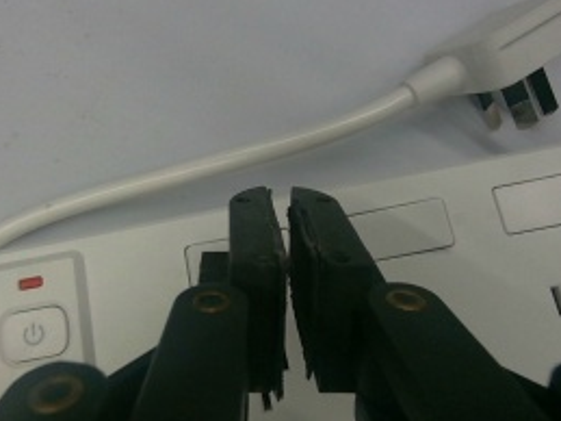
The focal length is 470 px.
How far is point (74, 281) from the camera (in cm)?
13.0
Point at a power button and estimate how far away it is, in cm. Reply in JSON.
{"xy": [35, 328], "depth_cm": 12.7}
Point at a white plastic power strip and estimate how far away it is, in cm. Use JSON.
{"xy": [546, 237], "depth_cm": 12.5}
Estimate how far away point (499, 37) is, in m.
0.13
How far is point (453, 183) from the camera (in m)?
0.13
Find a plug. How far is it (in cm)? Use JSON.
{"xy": [503, 48], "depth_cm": 12.8}
